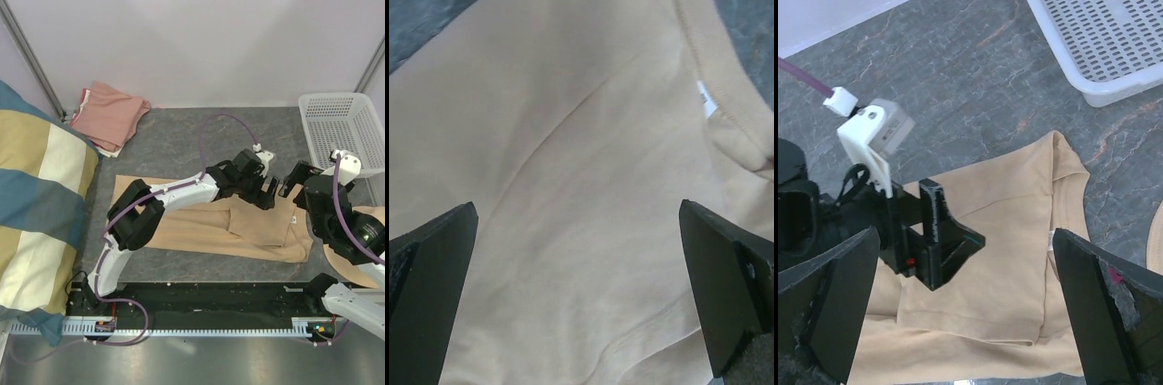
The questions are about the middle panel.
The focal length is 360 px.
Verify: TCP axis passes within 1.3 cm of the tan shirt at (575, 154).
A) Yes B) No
B)

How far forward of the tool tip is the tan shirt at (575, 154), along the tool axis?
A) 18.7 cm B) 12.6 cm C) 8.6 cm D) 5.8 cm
D)

